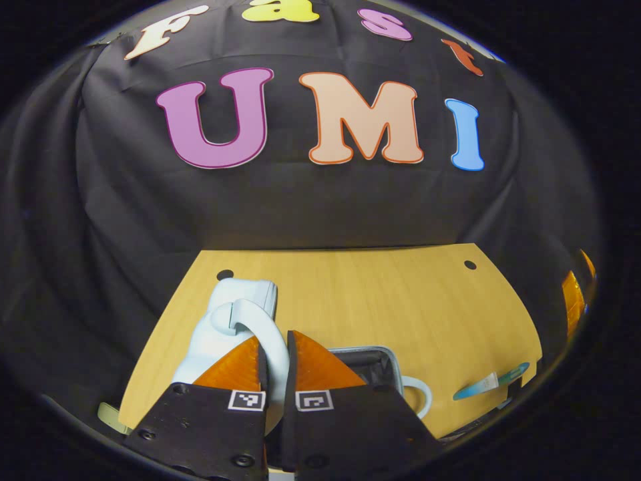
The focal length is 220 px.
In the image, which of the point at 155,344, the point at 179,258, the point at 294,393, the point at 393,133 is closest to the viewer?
the point at 294,393

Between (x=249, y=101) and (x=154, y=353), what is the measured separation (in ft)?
2.366

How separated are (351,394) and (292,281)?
1.715ft

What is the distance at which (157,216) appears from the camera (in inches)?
21.41

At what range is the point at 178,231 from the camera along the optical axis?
59.5cm

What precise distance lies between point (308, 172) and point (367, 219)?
24.6 centimetres

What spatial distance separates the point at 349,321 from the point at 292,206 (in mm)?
378

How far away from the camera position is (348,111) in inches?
17.54

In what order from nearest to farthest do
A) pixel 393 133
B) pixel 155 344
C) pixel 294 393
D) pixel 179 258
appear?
pixel 294 393
pixel 155 344
pixel 393 133
pixel 179 258

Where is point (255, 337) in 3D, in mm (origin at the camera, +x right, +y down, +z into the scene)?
(-40, 72, 121)

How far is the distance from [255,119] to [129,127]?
392 millimetres

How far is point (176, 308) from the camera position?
44.5cm

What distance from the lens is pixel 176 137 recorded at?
0.408 m

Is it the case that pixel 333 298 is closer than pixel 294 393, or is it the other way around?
pixel 294 393

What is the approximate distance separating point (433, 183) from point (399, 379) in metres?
0.612

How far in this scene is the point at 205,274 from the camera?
0.573 meters

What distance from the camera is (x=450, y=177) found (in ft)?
1.927

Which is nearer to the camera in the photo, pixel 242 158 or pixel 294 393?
pixel 294 393

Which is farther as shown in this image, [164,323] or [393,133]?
[393,133]

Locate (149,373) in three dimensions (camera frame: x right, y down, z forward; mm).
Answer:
(-352, 336, 260)

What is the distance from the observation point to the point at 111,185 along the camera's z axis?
0.428m

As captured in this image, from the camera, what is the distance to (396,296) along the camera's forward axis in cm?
54.3

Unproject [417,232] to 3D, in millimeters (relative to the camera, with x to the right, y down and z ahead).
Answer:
(346, -34, 703)
